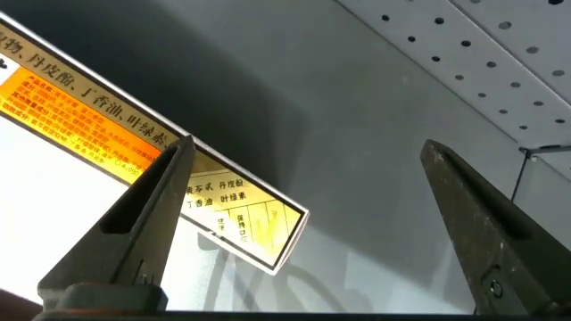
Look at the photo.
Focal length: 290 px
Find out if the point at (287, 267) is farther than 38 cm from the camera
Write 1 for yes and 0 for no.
0
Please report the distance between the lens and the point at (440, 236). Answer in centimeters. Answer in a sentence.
From where the picture was taken, the point at (440, 236) is about 23 cm away.
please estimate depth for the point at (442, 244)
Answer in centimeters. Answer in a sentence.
The range from the camera to the point at (442, 244) is 23 cm.
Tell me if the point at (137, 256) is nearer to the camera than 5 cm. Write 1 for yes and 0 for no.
0
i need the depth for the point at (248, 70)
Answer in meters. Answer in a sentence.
The camera is separated from the point at (248, 70) by 0.19 m.
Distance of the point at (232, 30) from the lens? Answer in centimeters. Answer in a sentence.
From where the picture was taken, the point at (232, 30) is about 19 cm away.
